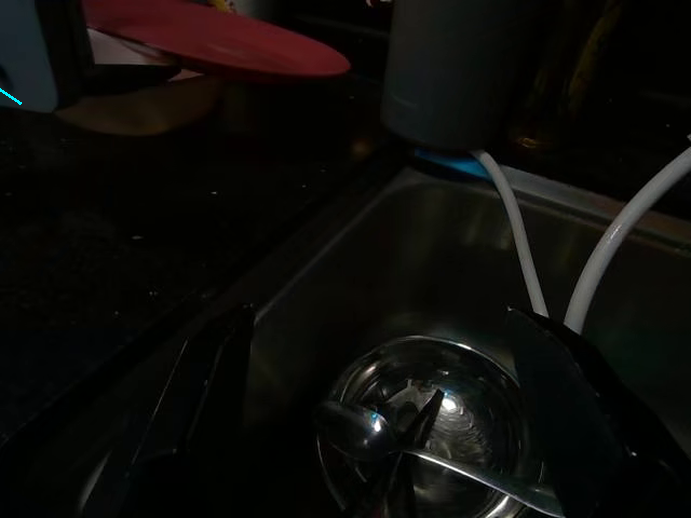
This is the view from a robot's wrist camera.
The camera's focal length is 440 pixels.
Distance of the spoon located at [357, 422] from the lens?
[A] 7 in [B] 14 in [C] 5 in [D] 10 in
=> [B]
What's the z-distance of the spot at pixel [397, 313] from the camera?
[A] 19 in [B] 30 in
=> [A]
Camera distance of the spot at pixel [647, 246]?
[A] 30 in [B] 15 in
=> [B]
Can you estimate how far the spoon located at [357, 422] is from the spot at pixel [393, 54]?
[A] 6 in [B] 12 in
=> [B]
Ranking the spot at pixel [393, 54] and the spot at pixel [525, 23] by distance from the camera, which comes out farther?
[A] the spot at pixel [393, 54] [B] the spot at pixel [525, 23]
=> [A]
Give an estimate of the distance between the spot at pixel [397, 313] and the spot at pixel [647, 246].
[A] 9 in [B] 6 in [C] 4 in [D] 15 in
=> [A]
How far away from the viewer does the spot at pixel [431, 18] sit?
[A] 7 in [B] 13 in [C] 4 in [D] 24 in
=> [B]
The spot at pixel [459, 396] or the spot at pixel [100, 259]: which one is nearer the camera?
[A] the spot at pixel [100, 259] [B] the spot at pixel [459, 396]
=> [A]
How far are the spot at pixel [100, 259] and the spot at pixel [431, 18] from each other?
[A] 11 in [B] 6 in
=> [A]
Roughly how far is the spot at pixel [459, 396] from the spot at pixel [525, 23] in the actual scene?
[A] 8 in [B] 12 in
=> [B]
